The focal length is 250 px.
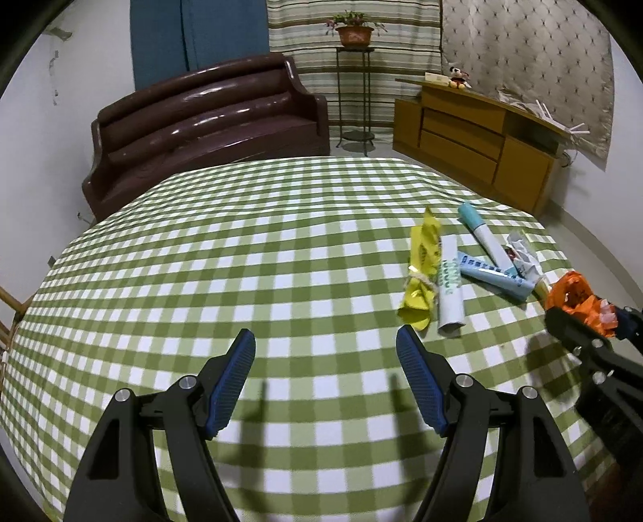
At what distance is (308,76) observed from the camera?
5.597 ft

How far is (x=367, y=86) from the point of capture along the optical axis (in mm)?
1644

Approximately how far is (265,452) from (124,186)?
1749mm

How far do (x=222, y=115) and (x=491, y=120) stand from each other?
6.167 feet

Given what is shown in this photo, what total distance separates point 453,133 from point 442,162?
255 mm

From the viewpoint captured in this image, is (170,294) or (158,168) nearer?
(170,294)

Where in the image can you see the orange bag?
(575,293)

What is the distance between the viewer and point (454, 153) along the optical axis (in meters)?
1.40

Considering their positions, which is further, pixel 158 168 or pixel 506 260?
pixel 158 168

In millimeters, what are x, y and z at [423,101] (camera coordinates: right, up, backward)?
(698, 1200, -1358)

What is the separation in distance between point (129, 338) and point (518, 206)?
171.7 cm

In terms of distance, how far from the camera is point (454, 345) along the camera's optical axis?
0.465 feet

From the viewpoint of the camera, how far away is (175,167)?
4.047 ft

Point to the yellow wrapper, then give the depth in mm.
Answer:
[422, 269], 167 mm

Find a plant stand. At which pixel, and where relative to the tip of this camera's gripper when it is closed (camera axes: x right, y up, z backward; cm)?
(356, 80), offset (25.6, 161.2, -147.3)

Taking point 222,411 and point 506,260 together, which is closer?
point 222,411

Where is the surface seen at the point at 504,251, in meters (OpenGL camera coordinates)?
(0.166, 0.017, -0.186)

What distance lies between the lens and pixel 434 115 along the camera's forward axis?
4.506 ft

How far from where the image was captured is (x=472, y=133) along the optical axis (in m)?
1.19

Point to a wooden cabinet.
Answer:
(474, 137)

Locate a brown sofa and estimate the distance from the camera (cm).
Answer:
[201, 121], 149.0 cm

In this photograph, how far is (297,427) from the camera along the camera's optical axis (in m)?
0.12
